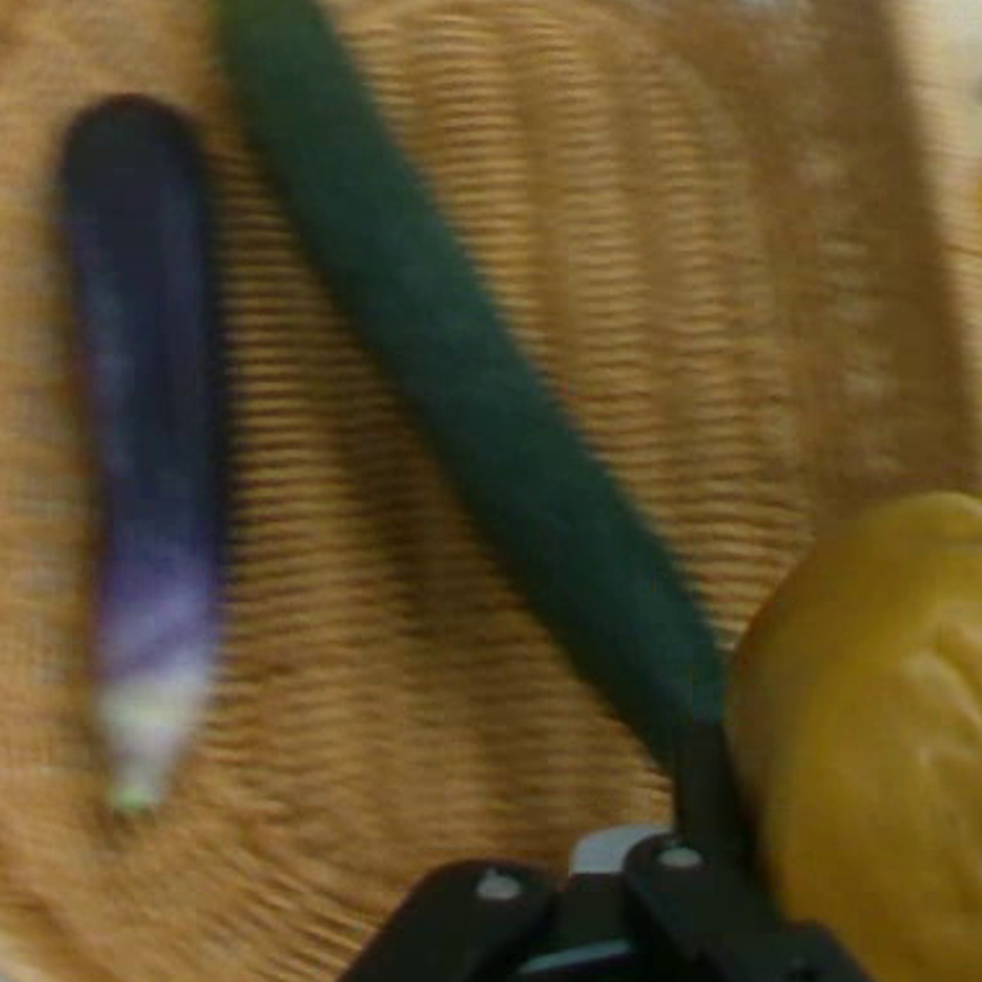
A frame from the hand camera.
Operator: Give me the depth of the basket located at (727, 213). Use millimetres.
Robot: Roughly 435 millimetres.
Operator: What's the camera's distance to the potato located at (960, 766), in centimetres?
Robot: I'd estimate 14 centimetres.
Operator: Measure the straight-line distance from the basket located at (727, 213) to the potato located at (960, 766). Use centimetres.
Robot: Close to 31 centimetres.
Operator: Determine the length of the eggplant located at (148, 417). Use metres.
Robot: I'd guess 0.19 metres.
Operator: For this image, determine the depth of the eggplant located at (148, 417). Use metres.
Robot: About 0.41 metres.
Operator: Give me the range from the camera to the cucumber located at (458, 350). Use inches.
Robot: The camera is 15 inches from the cucumber located at (458, 350).
